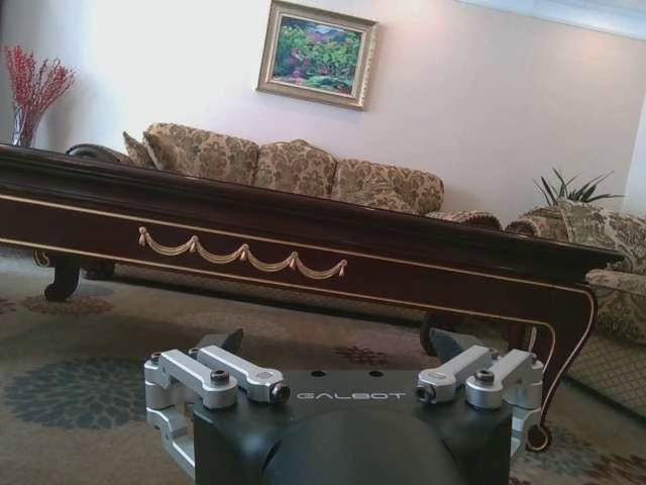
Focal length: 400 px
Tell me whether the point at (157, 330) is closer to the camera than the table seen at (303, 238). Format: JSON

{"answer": false}

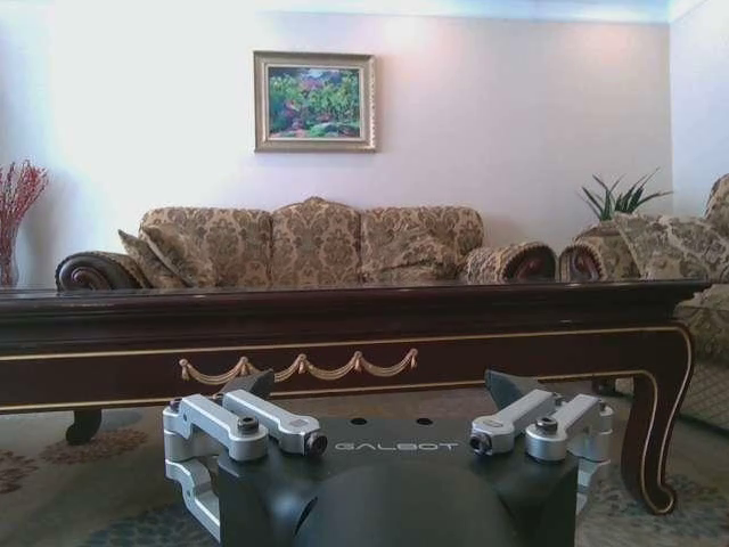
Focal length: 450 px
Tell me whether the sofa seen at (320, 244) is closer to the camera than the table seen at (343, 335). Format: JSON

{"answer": false}

